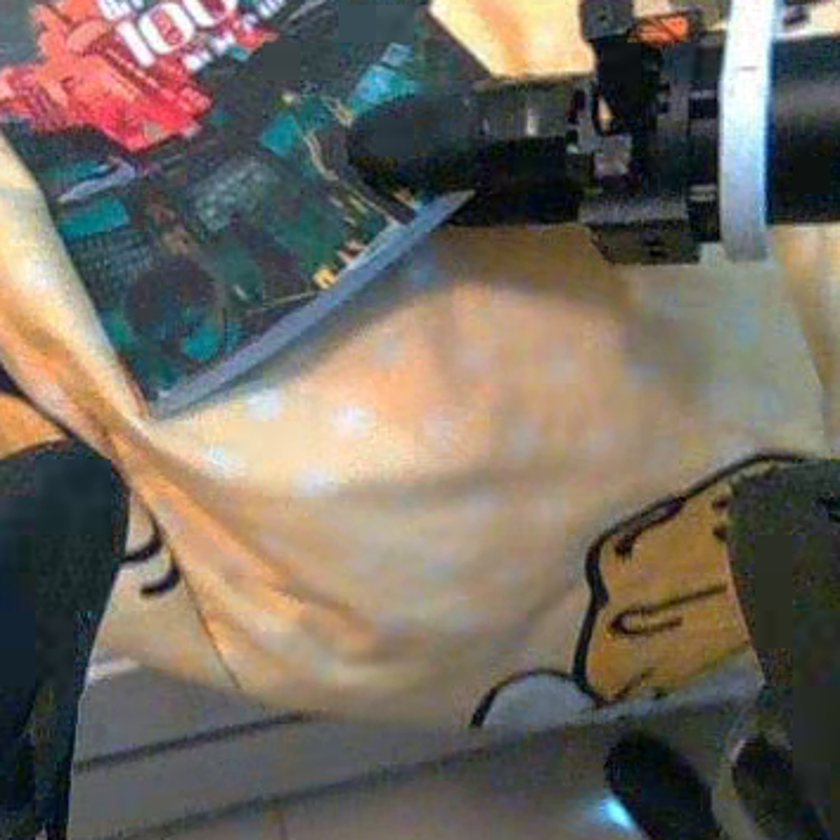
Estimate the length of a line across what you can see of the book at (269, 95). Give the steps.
Physical size ≈ 14.6 cm
Edges: (50, 211), (427, 13)
Size in pixels = √((427 − 50)² + (211 − 13)²) = 426 px
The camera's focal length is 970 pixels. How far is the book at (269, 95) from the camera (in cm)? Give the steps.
Distance from the camera = focal length × physical size / size in pixels = 970 × 14.6 / 426 = 33.2 cm
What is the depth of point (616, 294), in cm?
32.1
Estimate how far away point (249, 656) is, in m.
0.333
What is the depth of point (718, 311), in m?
0.330
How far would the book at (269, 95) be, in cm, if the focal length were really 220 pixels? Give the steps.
Distance from the camera = focal length × physical size / size in pixels = 220 × 14.6 / 426 = 7.5 cm
